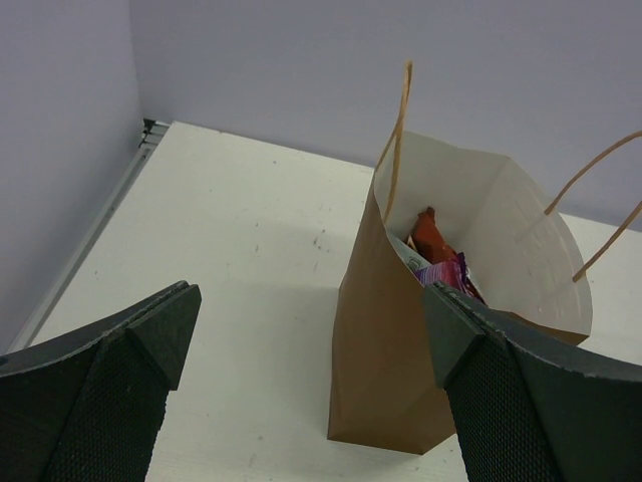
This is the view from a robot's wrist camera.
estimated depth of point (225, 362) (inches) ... 18.1
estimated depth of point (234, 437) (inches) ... 16.0
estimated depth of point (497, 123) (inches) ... 27.9
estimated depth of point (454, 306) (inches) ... 4.6
